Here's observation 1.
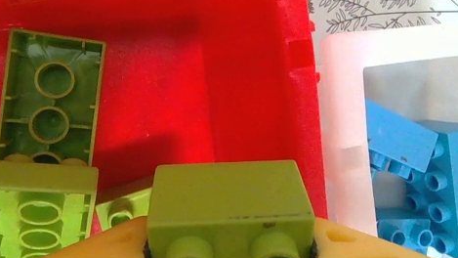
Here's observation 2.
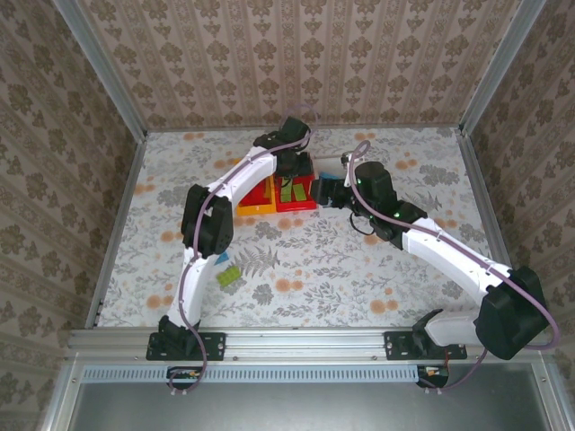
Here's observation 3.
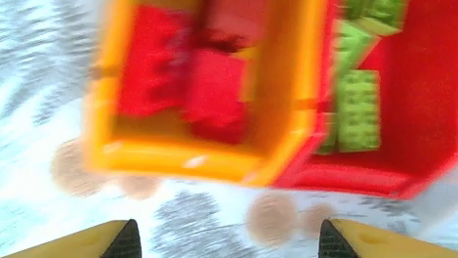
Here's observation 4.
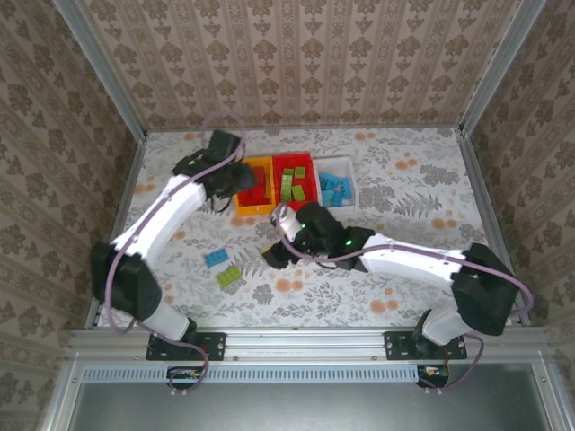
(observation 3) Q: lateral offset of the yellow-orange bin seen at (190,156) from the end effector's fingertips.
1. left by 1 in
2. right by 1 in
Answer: 1. left by 1 in
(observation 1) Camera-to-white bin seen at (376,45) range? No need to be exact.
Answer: 4 in
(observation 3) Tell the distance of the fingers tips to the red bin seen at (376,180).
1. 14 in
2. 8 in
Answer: 2. 8 in
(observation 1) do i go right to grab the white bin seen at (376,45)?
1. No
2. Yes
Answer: 2. Yes
